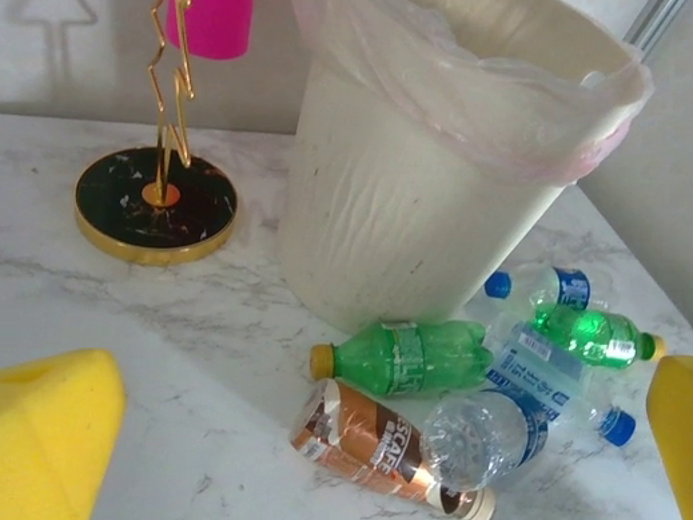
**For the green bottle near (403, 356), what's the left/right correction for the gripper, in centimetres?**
right: 1.4 cm

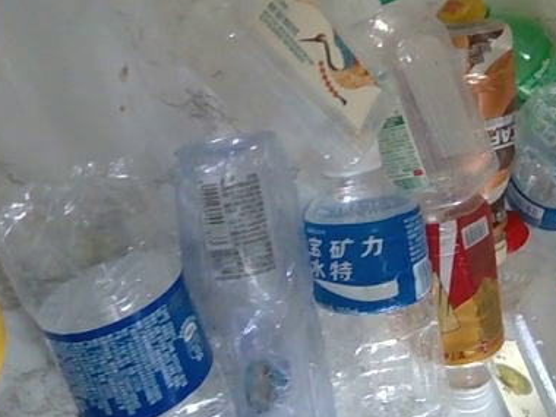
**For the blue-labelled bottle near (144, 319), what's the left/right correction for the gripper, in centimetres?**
left: 5.1 cm

